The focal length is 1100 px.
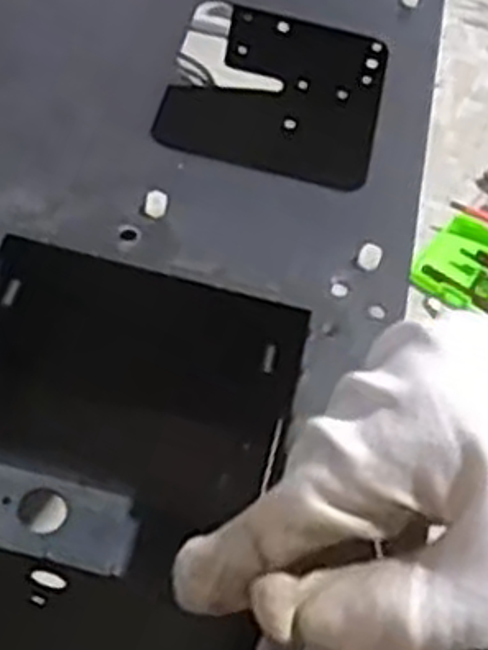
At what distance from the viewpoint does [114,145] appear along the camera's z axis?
43.1 centimetres

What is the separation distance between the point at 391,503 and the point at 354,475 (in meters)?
0.011

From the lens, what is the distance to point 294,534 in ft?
0.916

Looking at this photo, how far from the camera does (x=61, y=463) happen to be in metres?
0.469

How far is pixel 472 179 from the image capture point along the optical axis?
1.146 metres

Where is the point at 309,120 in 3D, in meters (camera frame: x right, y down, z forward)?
(0.042, -0.132, 0.705)

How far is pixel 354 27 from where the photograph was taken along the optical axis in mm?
500

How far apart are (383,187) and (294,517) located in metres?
0.191

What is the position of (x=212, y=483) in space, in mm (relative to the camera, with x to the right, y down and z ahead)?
(-13, 66, 465)

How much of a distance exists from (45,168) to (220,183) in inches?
2.69

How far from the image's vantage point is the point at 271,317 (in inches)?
15.78

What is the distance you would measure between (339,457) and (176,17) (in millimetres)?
287

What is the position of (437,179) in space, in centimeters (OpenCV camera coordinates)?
(20.0, -15.1, 113.6)

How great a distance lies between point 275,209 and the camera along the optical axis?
0.421 m

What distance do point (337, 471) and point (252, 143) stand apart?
0.471m

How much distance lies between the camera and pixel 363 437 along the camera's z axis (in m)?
0.274

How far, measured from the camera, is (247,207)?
16.56 inches

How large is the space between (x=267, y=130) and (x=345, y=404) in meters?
0.439
